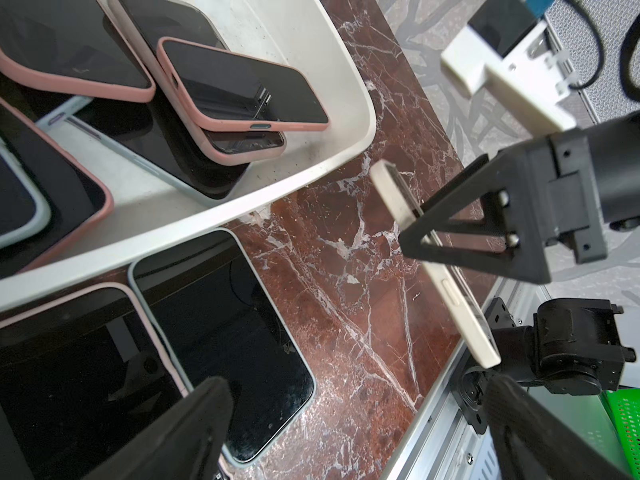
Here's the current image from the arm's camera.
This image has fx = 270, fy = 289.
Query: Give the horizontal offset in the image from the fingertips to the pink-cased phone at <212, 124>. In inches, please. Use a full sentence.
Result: The off-center distance of the pink-cased phone at <212, 124> from the gripper centerline is 4.1 inches to the left.
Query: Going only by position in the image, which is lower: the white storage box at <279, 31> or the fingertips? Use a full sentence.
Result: In the image, the fingertips appear lower than the white storage box at <279, 31>.
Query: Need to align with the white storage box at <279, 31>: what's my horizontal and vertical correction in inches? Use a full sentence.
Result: In the plane perpendicular to the gripper's axis, the tool must move to align with the white storage box by 3.4 inches to the left and 5.8 inches up.
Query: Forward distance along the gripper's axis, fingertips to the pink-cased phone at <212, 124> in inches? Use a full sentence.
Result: The fingertips would draw even with the pink-cased phone at <212, 124> after a forward move of 5.9 inches.
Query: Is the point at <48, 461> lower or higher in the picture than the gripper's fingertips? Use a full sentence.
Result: The point at <48, 461> is lower in the picture.
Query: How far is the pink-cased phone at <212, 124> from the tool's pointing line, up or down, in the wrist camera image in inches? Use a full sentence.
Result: In the tool frame, the up-or-down offset from the tool line to the pink-cased phone at <212, 124> is 2.7 inches up.
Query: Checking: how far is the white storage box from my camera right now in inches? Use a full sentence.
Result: Seen from the camera, the white storage box lies at a depth of 12.0 inches.
